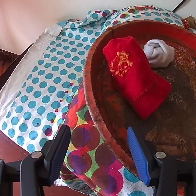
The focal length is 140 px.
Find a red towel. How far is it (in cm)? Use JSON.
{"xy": [134, 74], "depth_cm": 15.4}
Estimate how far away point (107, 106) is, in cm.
18.0
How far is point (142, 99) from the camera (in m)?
0.154
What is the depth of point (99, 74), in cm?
20.5
